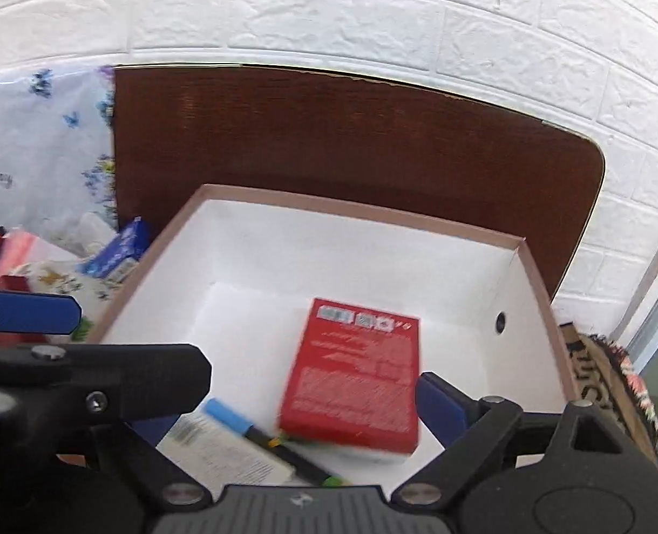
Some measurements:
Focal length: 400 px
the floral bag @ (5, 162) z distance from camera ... 0.35 meters
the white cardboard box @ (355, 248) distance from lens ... 0.38 meters
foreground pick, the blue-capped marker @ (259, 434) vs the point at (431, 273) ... the blue-capped marker @ (259, 434)
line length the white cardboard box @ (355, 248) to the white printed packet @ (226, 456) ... 0.22 meters
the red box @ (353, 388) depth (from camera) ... 0.29 meters
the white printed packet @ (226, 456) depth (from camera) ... 0.26 meters
